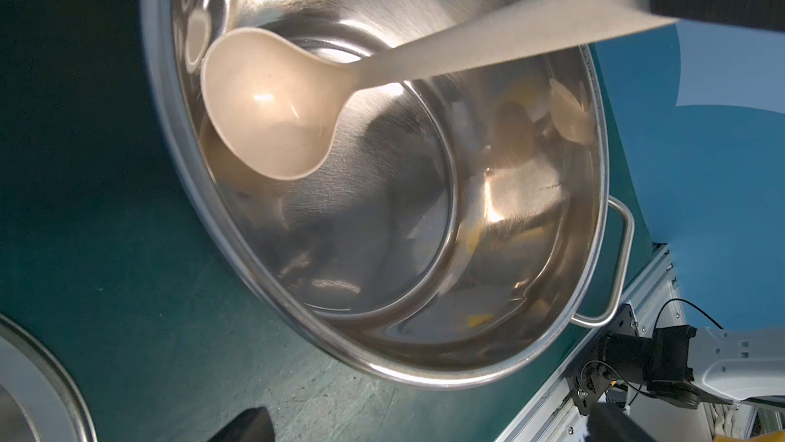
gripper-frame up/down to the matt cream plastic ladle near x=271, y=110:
Up: 5.1 cm.
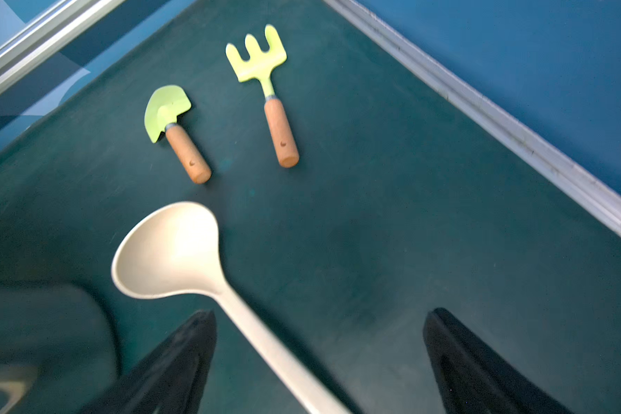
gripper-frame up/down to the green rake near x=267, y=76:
Up: 8.0 cm.
